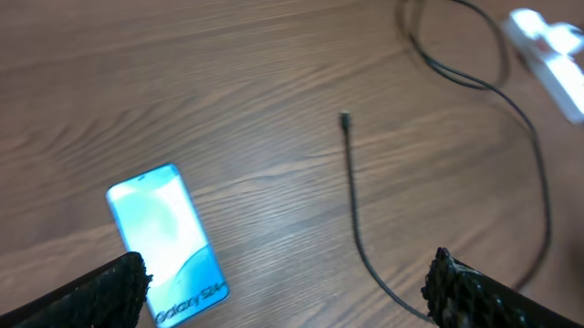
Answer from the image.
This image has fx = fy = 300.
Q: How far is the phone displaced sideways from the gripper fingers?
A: Seen from the wrist camera, the phone is offset from the fingertips by 5.4 inches left.
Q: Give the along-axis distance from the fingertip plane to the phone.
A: Along where the gripper points, the separation between its tips and the phone is 6.9 inches.
